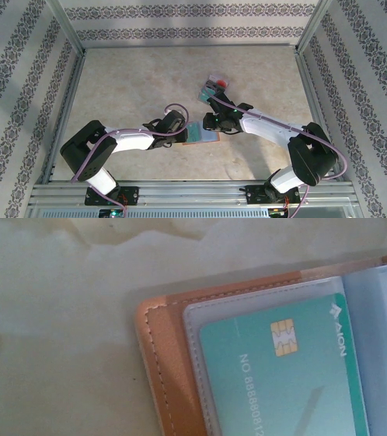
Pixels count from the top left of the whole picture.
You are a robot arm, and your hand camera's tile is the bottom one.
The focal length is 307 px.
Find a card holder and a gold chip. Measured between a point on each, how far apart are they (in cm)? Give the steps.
Card holder: at (165, 398), depth ≈ 9.2 cm
Gold chip: at (283, 336), depth ≈ 10.0 cm
Difference in the image plane ≈ 4.2 cm
Depth difference = 10.0 − 9.2 = 0.8 cm
Distance = √(difference in the image plane² + depth difference²) = √(4.2² + 0.8²) = 4.3 cm
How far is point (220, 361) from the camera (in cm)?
9.3
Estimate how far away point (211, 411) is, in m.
0.093
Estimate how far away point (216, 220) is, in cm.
10.2
